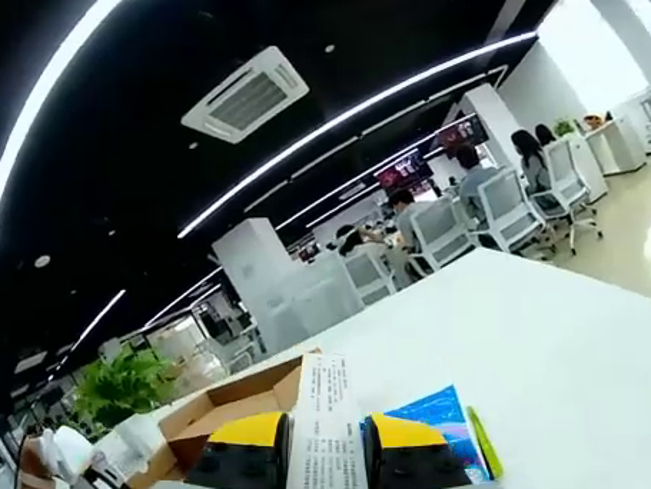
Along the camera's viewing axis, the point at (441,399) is 0.24 m out.
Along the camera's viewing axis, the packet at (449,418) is 0.20 m out.
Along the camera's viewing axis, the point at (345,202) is 4.69 m out.
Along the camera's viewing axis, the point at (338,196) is 4.71 m out.
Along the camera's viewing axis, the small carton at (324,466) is 0.08 m out.
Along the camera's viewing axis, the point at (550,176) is 1.99 m out.
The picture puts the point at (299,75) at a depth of 2.57 m.
